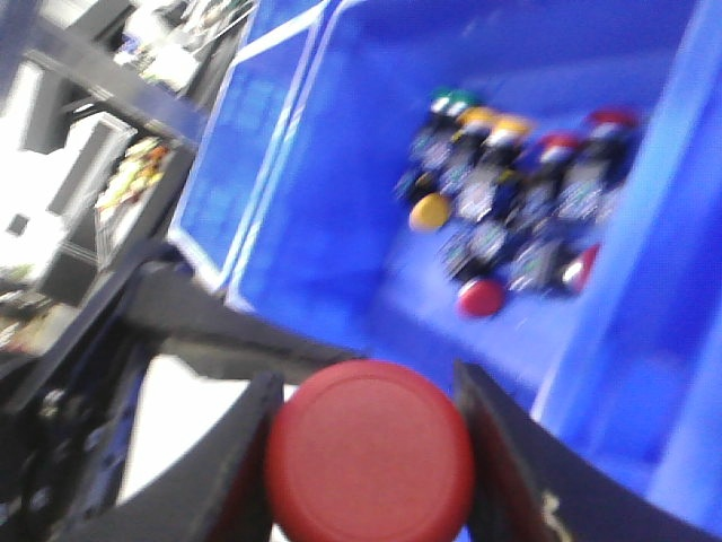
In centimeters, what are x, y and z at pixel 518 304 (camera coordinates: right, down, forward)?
(12.2, 3.6, 44.1)

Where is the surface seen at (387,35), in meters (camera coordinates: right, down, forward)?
(0.023, -0.233, 0.579)

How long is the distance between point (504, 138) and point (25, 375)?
37.9 cm

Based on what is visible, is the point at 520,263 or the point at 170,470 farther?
the point at 520,263

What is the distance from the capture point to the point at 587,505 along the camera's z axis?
67mm

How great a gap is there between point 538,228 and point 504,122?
9.9cm

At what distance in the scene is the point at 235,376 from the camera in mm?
177

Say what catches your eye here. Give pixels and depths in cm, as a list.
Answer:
- red button (370, 454): 8.8 cm

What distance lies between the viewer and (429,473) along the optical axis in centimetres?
8.7

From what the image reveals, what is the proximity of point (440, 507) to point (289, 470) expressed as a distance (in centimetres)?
2.4

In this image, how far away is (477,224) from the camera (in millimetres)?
476

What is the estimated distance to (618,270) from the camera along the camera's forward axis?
0.644ft

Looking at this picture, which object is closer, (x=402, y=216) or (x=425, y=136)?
(x=425, y=136)

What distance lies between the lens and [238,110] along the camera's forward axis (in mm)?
1003

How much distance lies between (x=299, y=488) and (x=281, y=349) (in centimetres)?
8.7

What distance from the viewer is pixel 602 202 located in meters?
0.372

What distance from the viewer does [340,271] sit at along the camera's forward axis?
611mm

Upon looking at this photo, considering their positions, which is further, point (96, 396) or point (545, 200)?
point (545, 200)
